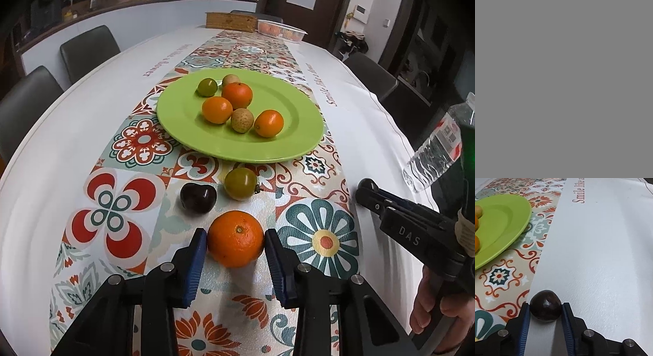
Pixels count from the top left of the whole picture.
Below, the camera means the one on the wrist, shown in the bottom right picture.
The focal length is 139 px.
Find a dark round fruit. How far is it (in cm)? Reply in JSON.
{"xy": [545, 305], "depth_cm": 11.0}
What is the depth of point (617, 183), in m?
0.30
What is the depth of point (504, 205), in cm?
24.3
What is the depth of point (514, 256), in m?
0.18
